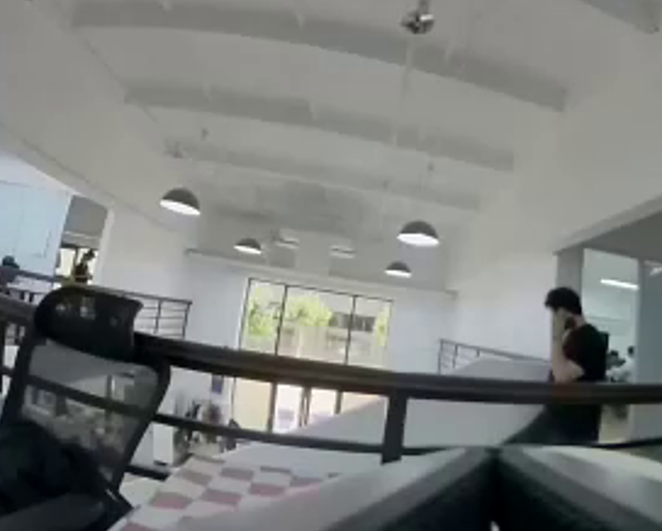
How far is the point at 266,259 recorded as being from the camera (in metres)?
6.42

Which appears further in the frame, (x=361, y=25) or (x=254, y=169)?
(x=254, y=169)

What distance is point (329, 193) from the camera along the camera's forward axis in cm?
594.1

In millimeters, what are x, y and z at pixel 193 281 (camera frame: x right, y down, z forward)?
(-2329, 258, 6555)

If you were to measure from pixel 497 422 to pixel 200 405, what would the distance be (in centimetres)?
563.6

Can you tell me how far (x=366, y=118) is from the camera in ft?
14.45

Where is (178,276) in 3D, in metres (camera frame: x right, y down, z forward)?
(-2.593, 0.179, 6.581)

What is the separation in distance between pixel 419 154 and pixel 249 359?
13.417ft

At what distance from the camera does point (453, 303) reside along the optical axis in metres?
5.80

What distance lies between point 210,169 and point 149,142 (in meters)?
0.97

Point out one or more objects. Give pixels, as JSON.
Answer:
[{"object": "person", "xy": [570, 359]}]

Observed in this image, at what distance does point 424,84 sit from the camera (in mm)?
3490

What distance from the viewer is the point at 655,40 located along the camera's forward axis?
1.66m

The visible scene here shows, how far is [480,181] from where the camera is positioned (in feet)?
15.54

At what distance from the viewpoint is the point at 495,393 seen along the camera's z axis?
39.38 inches

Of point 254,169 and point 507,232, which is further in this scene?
point 254,169

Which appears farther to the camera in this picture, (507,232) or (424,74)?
(507,232)

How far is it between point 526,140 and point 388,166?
6.407 feet
